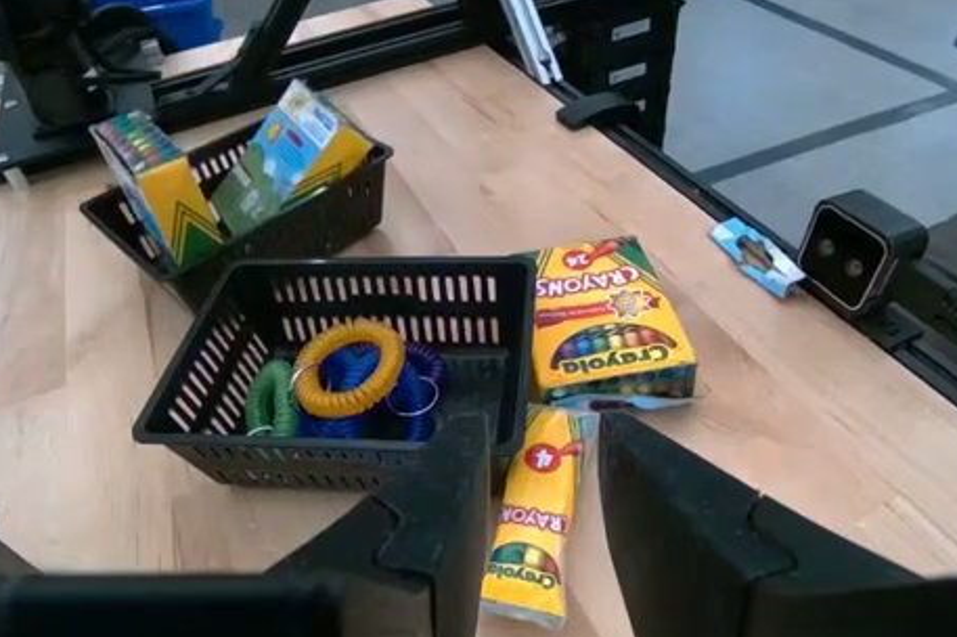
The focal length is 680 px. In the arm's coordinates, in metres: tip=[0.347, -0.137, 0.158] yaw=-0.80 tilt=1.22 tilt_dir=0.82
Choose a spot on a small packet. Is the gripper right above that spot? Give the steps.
Small packet: pixel (757, 256)
Where the gripper would land: below the picture
Gap right in the picture ≈ 0.122 m
Gap up in the picture ≈ 0.248 m
Picture right, in the arm's axes = (cos(yaw), sin(yaw)) = (cos(-0.80), sin(-0.80)) = (0.697, -0.717)
Picture up, in the arm's axes = (-sin(yaw), cos(yaw)) = (0.717, 0.697)
Move = gap right × picture right + gap up × picture up = 0.122 × (0.697, -0.717) + 0.248 × (0.717, 0.697) = (0.263, 0.085) m
New position = tip + move = (0.347, -0.137) + (0.263, 0.085) = (0.610, -0.052) m
Distance to move = √(0.263² + 0.085²) = 0.276 m
Lined up (within 0.02 m)? 0.276 ≥ 0.02, so no
